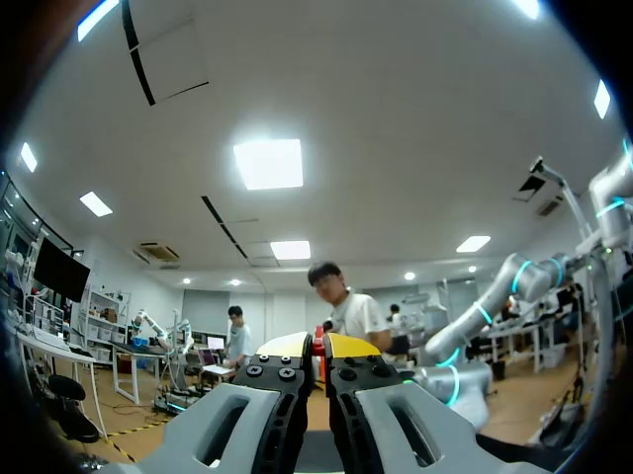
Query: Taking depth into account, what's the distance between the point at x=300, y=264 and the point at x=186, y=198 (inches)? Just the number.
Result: 96.5
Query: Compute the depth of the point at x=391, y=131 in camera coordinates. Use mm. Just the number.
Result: 1528
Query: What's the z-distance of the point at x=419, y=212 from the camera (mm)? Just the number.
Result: 2632
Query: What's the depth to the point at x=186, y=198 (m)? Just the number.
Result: 2.078
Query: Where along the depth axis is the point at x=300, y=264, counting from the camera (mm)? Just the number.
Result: 4008
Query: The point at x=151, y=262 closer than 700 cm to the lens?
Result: Yes.
